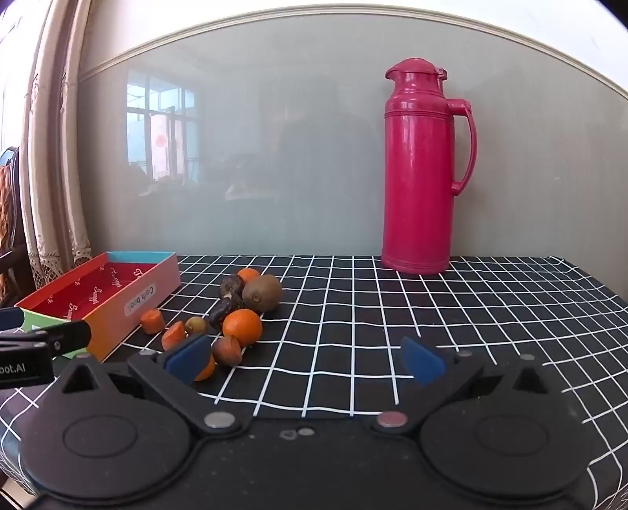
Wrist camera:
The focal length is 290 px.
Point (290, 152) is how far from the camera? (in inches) It's roughly 21.8 inches from the lens.
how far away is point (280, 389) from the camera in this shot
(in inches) About 9.5 inches.
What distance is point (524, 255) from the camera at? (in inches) Approximately 21.7 inches.
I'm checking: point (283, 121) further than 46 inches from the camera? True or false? False.
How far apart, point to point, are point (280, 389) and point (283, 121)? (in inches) Approximately 19.6 inches.
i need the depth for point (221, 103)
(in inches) Its depth is about 20.9 inches.
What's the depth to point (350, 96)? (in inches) Approximately 19.8 inches.
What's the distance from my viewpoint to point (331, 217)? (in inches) About 23.1 inches from the camera.
